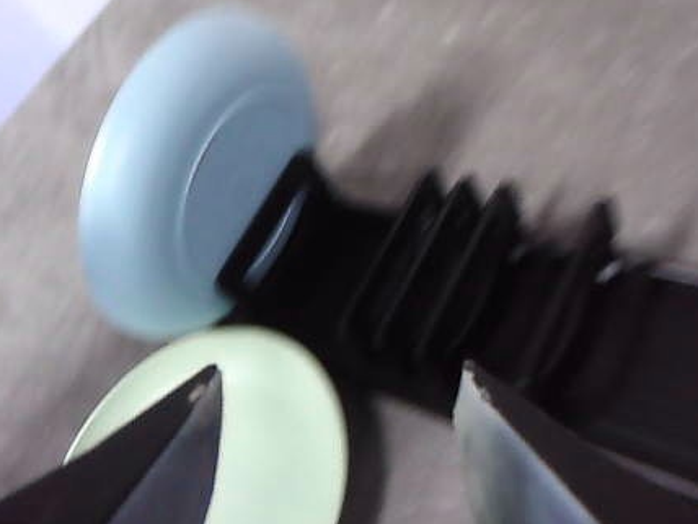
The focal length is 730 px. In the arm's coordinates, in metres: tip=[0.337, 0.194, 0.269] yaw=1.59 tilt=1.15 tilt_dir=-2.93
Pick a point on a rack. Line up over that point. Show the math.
Rack: at (525, 294)
Going straight down, the gripper lands: below the picture
Error right in the picture ≈ 0.016 m
Error up in the picture ≈ 0.185 m
Picture right, in the arm's axes = (cos(yaw), sin(yaw)) = (cos(1.59), sin(1.59)) = (-0.019, 1.000)
Picture up, in the arm's axes = (-sin(yaw), cos(yaw)) = (-1.000, -0.019)
Move = error right × picture right + error up × picture up = 0.016 × (-0.019, 1.000) + 0.185 × (-1.000, -0.019) = (-0.185, 0.012) m
Target = tip + move = (0.337, 0.194) + (-0.185, 0.012) = (0.152, 0.206) m
Length of the move = √((-0.185)² + 0.012²) = 0.185 m
Lined up before moving (within 0.02 m)? 0.185 ≥ 0.02, so no
